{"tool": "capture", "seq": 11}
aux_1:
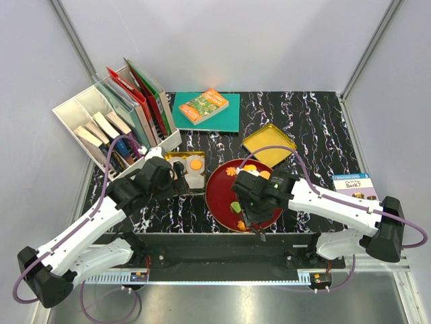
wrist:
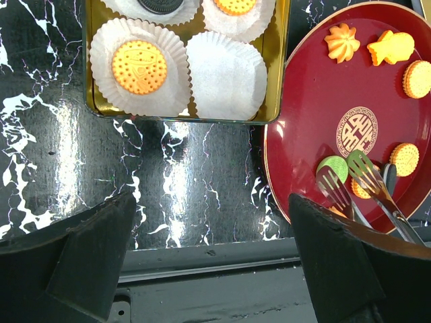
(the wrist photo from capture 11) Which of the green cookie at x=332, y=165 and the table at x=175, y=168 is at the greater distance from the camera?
The green cookie.

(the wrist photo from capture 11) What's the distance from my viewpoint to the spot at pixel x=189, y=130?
28.1 centimeters.

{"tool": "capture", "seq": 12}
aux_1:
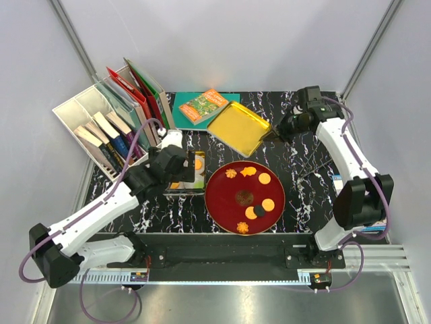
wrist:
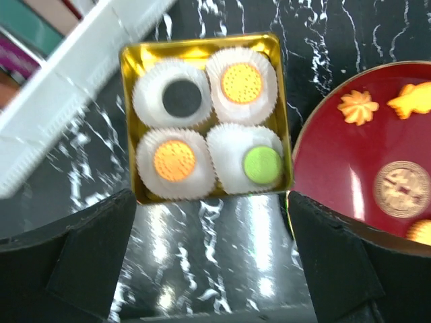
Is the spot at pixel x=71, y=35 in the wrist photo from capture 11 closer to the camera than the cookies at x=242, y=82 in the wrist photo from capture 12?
Yes.

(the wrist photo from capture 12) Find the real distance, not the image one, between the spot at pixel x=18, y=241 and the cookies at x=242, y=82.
27.6 centimeters.

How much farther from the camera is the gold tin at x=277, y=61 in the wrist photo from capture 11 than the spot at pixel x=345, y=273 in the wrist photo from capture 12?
16.7 centimeters.

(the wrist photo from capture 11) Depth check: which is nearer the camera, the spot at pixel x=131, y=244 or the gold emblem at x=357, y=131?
The spot at pixel x=131, y=244.

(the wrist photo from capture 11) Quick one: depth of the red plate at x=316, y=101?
31.8 centimeters.

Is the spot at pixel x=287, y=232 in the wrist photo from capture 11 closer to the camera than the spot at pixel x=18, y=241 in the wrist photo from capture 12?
No.

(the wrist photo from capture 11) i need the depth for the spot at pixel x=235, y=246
34.6 centimeters.

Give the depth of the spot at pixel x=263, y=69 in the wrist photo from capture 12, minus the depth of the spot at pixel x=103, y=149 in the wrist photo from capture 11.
5.0 centimeters.

